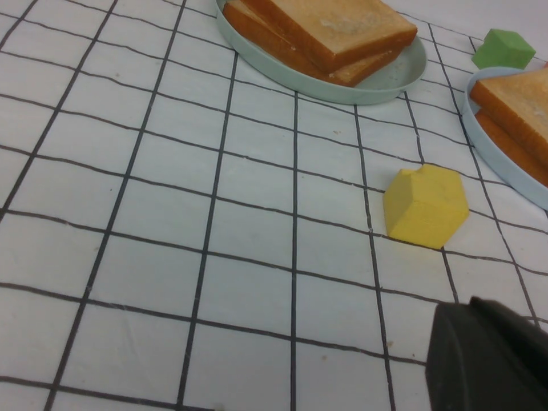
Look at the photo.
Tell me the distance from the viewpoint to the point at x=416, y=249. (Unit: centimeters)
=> I'd estimate 30.9 centimeters.
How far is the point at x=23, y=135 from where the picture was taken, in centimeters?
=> 27.5 centimeters or so.
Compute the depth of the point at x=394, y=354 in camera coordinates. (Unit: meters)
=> That's 0.252 meters.
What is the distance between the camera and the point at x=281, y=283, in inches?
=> I'd estimate 10.2 inches.
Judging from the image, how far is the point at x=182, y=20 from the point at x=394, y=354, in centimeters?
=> Somewhere around 29.7 centimeters.
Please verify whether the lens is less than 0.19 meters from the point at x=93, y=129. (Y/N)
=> N.
